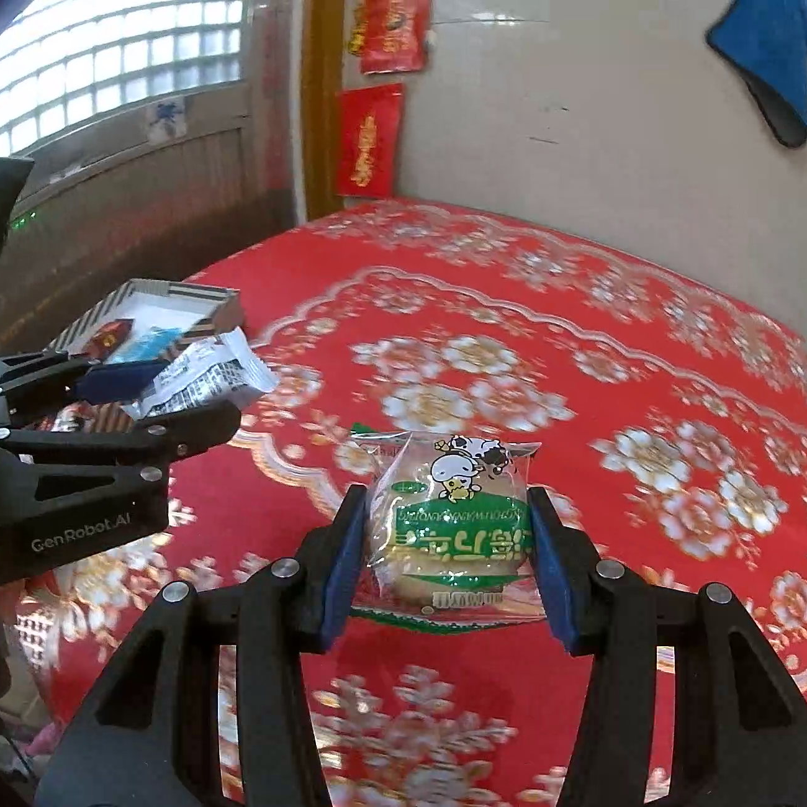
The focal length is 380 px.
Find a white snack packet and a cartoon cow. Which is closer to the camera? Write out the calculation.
White snack packet: pixel (217, 368), depth ≈ 15.0 cm
Cartoon cow: pixel (455, 472), depth ≈ 11.0 cm
Depths: 11.0 < 15.0
Answer: cartoon cow
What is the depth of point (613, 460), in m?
0.240
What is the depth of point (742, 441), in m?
0.256
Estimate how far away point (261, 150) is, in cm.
59.2
